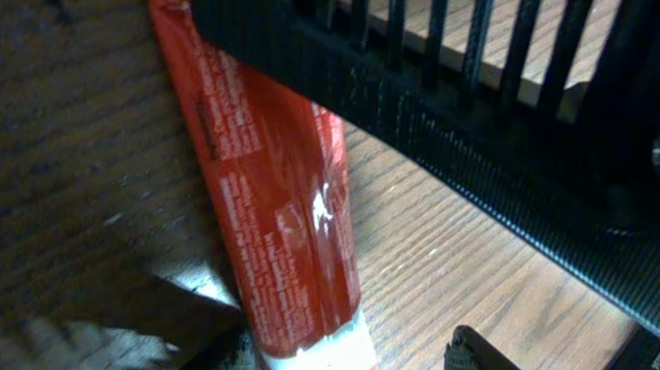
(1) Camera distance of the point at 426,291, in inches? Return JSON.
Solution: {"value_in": 5.3}
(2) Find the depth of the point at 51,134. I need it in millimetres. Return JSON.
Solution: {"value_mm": 62}
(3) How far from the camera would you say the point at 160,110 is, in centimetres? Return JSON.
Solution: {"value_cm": 7.0}
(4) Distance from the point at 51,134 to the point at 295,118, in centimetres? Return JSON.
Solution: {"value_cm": 3.6}
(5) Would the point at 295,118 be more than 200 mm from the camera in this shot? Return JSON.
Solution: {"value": false}
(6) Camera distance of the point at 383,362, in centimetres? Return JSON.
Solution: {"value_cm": 13.2}
